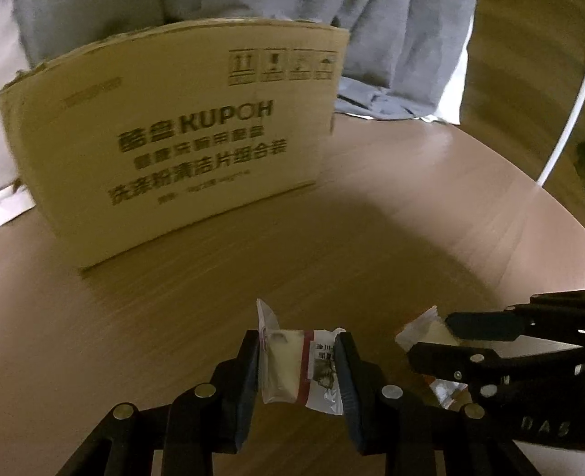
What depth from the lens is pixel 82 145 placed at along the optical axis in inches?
4.56

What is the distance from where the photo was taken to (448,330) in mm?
157

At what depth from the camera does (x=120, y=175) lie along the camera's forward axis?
14.5cm

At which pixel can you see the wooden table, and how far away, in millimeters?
(165, 324), 152 millimeters

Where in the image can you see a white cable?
(582, 86)

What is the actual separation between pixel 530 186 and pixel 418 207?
1.208 feet

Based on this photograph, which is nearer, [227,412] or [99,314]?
[227,412]

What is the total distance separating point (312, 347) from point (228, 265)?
98 millimetres

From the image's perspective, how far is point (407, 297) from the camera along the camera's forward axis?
0.600 feet

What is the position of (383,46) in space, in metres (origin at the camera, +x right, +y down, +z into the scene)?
(0.139, -0.309, 0.350)

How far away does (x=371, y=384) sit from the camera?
77 millimetres

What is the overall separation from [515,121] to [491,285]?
1.471 ft

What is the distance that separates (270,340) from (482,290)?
0.623ft

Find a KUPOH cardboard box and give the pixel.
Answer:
(183, 142)

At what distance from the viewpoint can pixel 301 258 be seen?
0.199 m

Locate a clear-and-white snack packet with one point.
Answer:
[297,364]

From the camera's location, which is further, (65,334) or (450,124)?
(450,124)

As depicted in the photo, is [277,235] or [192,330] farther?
[277,235]

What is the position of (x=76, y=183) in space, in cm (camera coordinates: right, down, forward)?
(-12.8, -3.6, 12.7)

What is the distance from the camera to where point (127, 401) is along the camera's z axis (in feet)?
0.374

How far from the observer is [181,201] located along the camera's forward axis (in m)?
0.189
